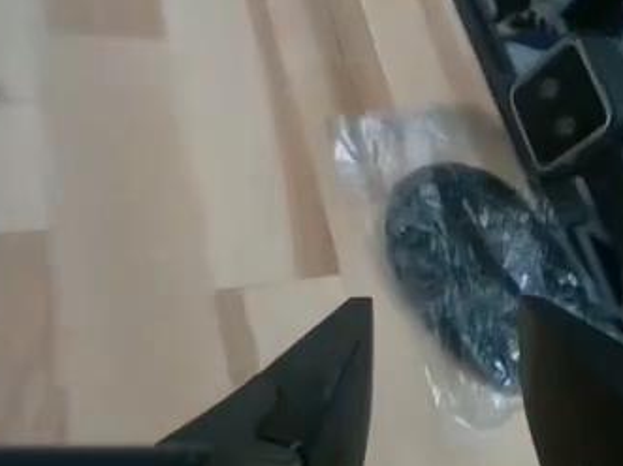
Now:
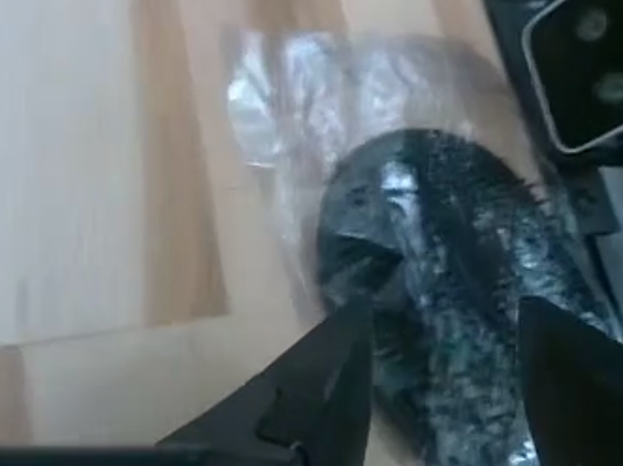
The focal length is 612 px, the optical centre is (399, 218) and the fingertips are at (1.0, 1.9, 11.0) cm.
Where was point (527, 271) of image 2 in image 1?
[520, 245]
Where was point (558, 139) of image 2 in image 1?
[537, 162]
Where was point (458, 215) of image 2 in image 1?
[471, 212]
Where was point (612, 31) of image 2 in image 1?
[561, 91]
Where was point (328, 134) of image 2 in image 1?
[388, 170]
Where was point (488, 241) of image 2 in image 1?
[492, 227]
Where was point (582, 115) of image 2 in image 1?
[549, 145]
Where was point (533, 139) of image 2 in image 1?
[522, 163]
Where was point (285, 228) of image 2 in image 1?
[367, 225]
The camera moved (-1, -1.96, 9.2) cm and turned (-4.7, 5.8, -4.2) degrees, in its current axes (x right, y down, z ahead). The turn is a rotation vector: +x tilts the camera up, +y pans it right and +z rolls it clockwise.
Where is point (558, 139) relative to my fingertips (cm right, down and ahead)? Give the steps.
In image 1: (537, 162)
Lens distortion: small
Corrected for the turn = (537, 162) rotated by (4.7, -5.8, 4.2) degrees = (480, 120)
Disparity in x = 480 - 558 = -78 px
Pixels from centre = 480 - 399 = 81 px
Depth = (focal length · move right - pixels from centre · move ahead) / disparity = (612 · (-1) - 81 · 9.2) / (-78) = (-612 - 745.2) / (-78) = -1357.2 / (-78) = 17.4 cm
Right of the camera = (x - centre x) · depth / focal length = (558 - 399) · 17.4 / 612 = 4.5 cm
Down from the camera = (y - centre y) · depth / focal length = (139 - 218) · 17.4 / 612 = -2.2 cm
Offset = (right, down, depth) - fingertips = (4.5, -2.2, 17.4) - (1.0, 1.9, 11.0) = (3.5, -4.1, 6.4) cm
Is that point where the fingertips would close? no
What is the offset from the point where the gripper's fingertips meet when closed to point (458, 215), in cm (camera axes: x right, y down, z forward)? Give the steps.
In image 1: (471, 212)
Lens distortion: small
Corrected for the turn = (471, 212) rotated by (4.7, -5.8, 4.2) degrees = (411, 165)
Disparity in y = 165 - 215 = -50 px
Pixels from centre = 165 - 218 = -53 px
Depth = (focal length · move down - pixels from centre · move ahead) / disparity = (612 · (-1.96) - (-53) · 9.2) / (-50) = (-1199.52 - (-487.6)) / (-50) = -711.92 / (-50) = 14.2 cm
Right of the camera = (x - centre x) · depth / focal length = (458 - 399) · 14.2 / 612 = 1.4 cm
Down from the camera = (y - centre y) · depth / focal length = (215 - 218) · 14.2 / 612 = -0.1 cm
Offset = (right, down, depth) - fingertips = (1.4, -0.1, 14.2) - (1.0, 1.9, 11.0) = (0.4, -2.0, 3.2) cm
Is that point where the fingertips would close? no
